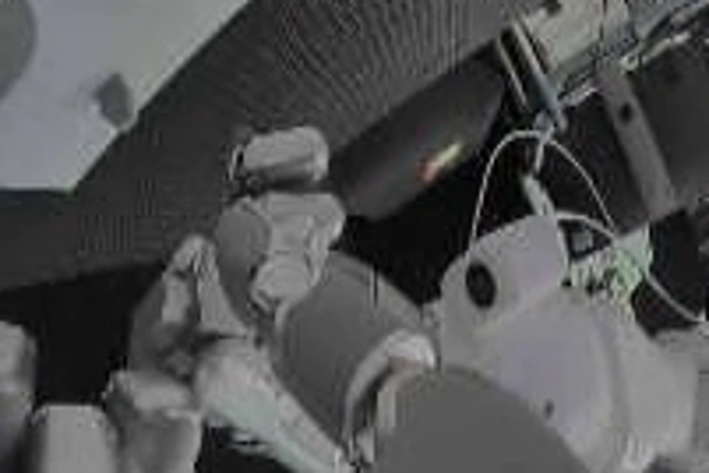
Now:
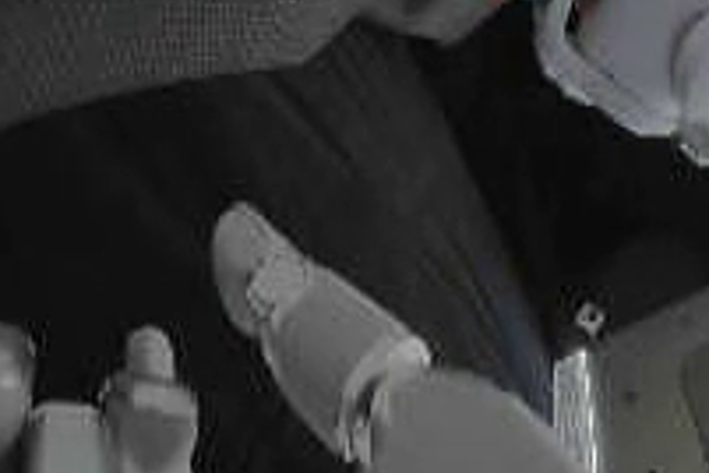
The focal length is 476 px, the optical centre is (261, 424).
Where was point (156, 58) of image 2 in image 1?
[37, 262]
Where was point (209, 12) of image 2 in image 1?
[93, 222]
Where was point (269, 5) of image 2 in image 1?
[164, 211]
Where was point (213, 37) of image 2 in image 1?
[101, 241]
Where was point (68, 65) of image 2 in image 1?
out of view
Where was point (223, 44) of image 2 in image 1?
[115, 245]
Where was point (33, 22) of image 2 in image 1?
out of view
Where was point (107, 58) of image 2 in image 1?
out of view
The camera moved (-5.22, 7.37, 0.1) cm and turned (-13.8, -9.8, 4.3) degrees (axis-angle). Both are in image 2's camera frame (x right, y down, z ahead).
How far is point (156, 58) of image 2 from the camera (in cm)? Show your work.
Same point in image 1: (37, 262)
Lens distortion: too large to triangulate
Estimated depth ≈ 39.1 cm
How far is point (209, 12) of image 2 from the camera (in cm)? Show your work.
Same point in image 1: (93, 222)
Lens distortion: too large to triangulate
Estimated depth ≈ 38.0 cm
